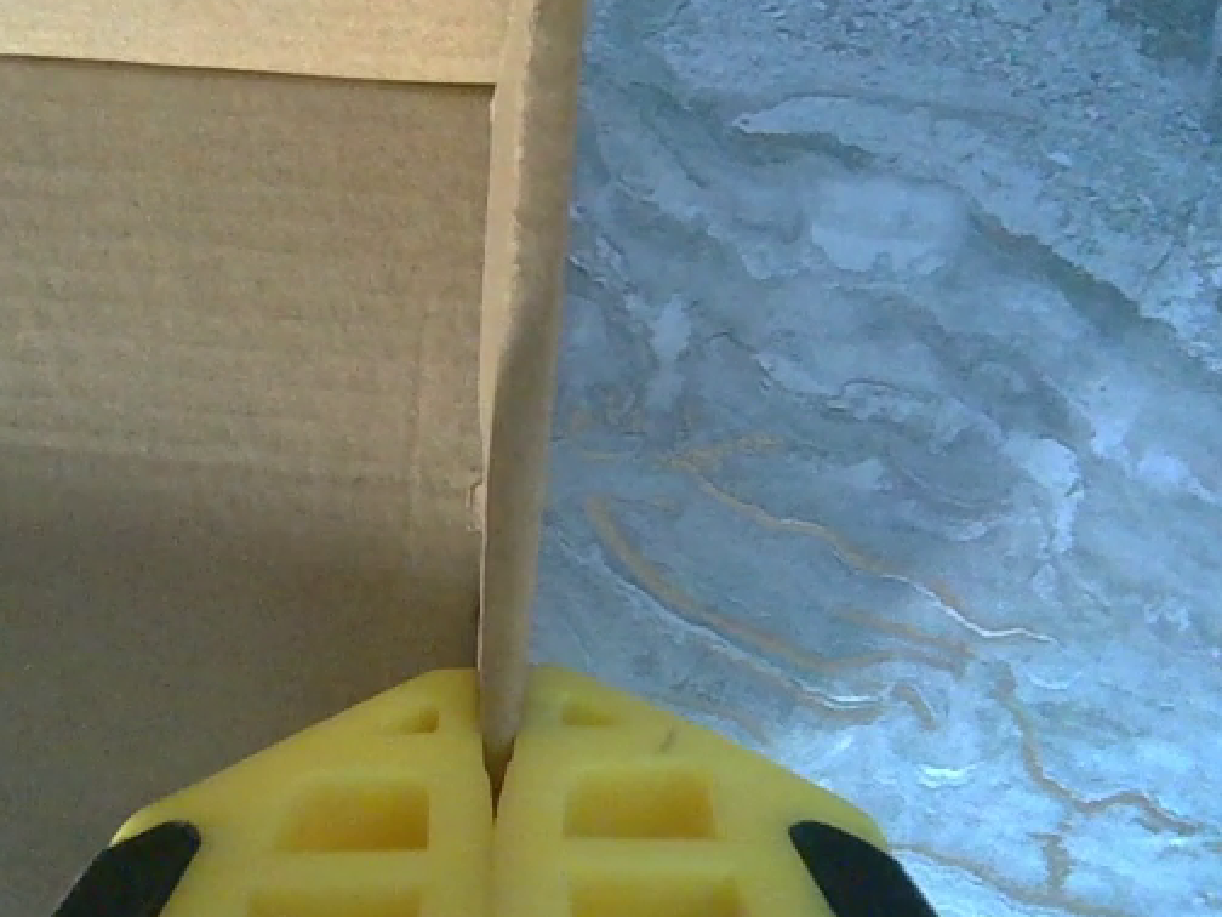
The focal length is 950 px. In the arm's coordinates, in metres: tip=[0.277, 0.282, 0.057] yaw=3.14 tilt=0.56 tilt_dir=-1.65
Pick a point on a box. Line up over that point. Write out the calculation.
Box: pixel (136, 107)
Going straight down, the gripper lands at: (483, 669)
Error right in the picture ≈ -0.043 m
Error up in the picture ≈ 0.071 m
Picture right, in the arm's axes = (cos(yaw), sin(yaw)) = (cos(3.14), sin(3.14)) = (-1.000, 0.002)
Picture up, in the arm's axes = (-sin(yaw), cos(yaw)) = (-0.002, -1.000)
Move = error right × picture right + error up × picture up = -0.043 × (-1.000, 0.002) + 0.071 × (-0.002, -1.000) = (0.043, -0.071) m
Goal = tip + move = (0.277, 0.282) + (0.043, -0.071) = (0.320, 0.211) m
Length of the move = √(0.043² + (-0.071)²) = 0.083 m
Lined up before the move (within 0.02 m)? 0.083 ≥ 0.02, so no
